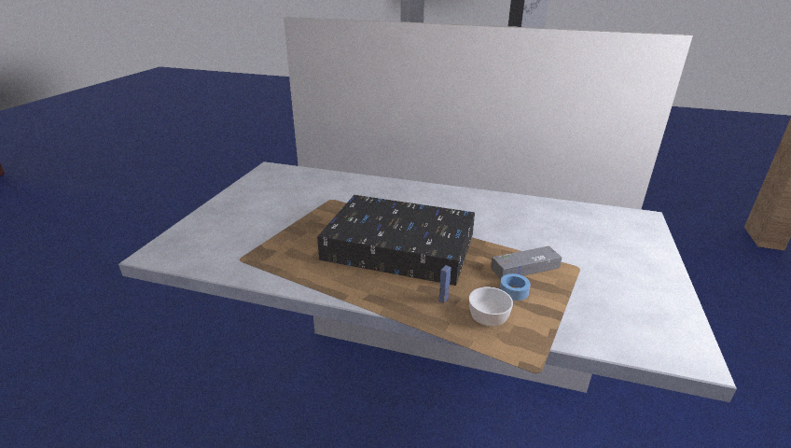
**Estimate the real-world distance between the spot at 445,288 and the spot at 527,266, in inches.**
6.6

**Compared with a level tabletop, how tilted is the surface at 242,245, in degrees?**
0

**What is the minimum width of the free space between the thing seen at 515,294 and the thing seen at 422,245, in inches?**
2.8

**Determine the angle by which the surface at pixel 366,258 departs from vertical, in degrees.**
0

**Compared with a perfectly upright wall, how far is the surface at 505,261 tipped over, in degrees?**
89

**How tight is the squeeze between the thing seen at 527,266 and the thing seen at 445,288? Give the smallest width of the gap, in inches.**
4.2

